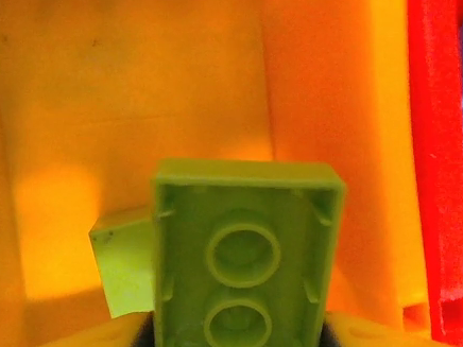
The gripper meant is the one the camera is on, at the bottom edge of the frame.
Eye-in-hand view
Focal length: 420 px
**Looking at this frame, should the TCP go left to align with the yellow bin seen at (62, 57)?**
Yes.

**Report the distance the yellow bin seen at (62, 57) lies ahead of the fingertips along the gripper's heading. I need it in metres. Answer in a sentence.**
Moving straight along its axis, the tool tip reaches the level of the yellow bin seen at (62, 57) after 0.081 metres.

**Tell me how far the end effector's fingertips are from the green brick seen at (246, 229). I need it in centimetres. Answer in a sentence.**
The distance separating the green brick seen at (246, 229) from the fingertips is 3.1 centimetres.

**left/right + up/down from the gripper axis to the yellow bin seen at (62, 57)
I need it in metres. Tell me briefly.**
It's 0.061 metres left and 0.047 metres up.

